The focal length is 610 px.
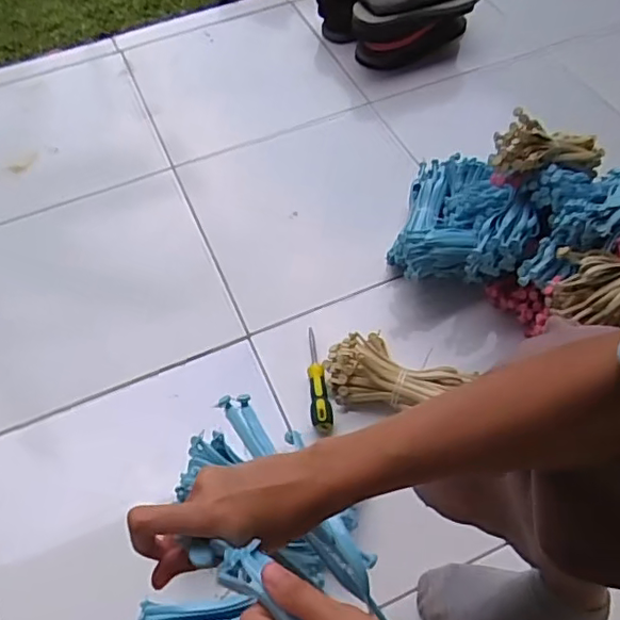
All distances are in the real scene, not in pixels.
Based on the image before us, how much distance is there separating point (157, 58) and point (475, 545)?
1.094m

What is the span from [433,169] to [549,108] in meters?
0.490

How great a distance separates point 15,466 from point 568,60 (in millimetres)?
1198

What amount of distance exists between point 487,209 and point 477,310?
0.548 feet

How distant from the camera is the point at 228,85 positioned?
1345 millimetres

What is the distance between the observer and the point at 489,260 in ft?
2.610

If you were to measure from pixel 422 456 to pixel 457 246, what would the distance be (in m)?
0.519

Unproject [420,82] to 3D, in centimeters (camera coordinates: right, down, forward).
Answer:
(20.8, -42.9, 115.7)

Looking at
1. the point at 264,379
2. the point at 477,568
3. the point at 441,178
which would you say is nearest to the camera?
the point at 477,568

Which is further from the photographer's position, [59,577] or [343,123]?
[343,123]

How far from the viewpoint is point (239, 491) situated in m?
0.366

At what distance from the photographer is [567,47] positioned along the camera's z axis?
3.847 feet

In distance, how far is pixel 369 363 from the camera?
797mm

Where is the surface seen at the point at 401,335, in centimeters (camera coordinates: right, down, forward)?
(14.1, 3.9, 95.2)

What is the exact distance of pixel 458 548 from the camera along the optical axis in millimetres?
709

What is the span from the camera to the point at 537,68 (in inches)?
46.98

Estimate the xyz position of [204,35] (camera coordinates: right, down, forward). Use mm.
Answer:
(-221, -573, 1280)

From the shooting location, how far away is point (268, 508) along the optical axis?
363 mm

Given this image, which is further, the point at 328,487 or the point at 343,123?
the point at 343,123

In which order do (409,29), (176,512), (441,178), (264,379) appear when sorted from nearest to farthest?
(176,512), (264,379), (441,178), (409,29)

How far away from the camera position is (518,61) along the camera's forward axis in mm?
1177

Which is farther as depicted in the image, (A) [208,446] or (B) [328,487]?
(A) [208,446]

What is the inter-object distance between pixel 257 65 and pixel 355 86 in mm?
231
